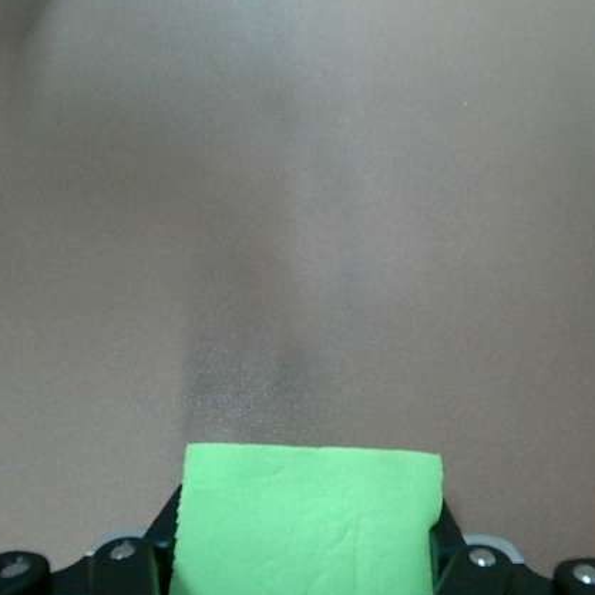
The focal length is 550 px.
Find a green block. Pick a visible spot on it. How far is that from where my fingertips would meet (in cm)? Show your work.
Where the fingertips would meet: at (311, 519), depth: about 16.4 cm
Green block: at (302, 550), depth: about 11.8 cm
Ahead = object depth - fingertip depth = 11.8 - 16.4 = -4.6 cm
Right of the fingertips: about 0.1 cm
Down from the fingertips: about -1.1 cm
Distance = sqrt(ahead^2 + right^2 + down^2) = sqrt((-4.6)^2 + 0.1^2 + (-1.1)^2) = 4.7 cm
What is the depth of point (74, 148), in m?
0.234
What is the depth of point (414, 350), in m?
0.203
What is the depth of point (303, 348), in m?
0.204
